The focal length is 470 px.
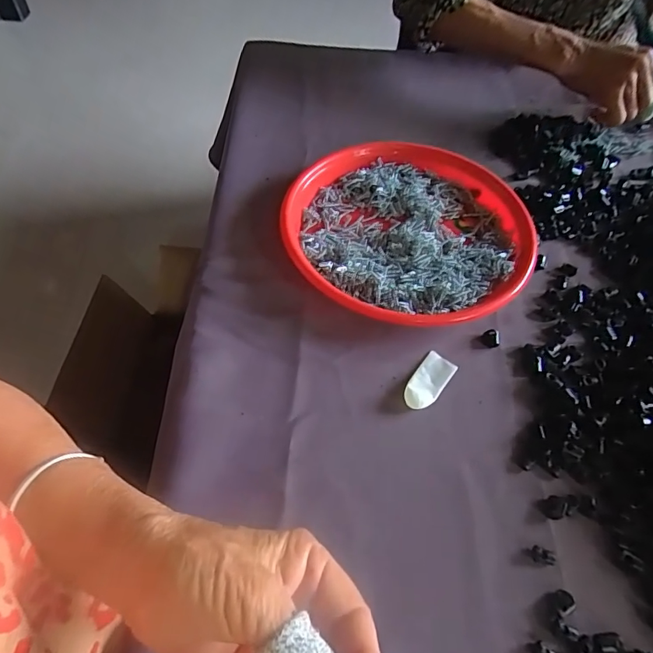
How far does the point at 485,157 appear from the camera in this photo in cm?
54.8

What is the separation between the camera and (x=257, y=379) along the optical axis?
1.227 ft

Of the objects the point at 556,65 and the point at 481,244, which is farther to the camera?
the point at 556,65

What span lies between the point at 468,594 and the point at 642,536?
12.8 cm

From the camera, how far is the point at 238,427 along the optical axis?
35.1cm

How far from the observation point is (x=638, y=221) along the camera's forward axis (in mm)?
473

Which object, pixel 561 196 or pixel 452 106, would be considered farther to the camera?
pixel 452 106

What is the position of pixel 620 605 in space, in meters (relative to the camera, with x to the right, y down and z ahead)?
(0.186, 0.177, 0.295)

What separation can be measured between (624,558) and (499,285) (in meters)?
0.220

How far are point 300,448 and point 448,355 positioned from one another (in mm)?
148

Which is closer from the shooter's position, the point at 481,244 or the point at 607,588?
the point at 607,588

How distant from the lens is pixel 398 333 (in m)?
0.402

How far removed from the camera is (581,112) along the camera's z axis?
0.598 metres

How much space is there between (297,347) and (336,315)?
0.153 feet

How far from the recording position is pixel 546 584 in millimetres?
300

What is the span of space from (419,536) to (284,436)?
11.7 centimetres

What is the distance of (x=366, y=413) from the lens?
1.196 ft

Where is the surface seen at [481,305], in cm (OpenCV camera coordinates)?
(13.2, -1.8, 39.7)

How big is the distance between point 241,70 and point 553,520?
0.688 metres

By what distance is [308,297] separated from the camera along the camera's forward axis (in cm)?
41.8

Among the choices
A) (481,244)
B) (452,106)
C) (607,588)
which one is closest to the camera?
(607,588)

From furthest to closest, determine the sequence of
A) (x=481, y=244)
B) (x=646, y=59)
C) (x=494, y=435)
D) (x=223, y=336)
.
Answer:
(x=646, y=59) > (x=481, y=244) > (x=223, y=336) > (x=494, y=435)

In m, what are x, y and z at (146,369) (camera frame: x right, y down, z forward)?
(-0.308, 0.073, 0.798)
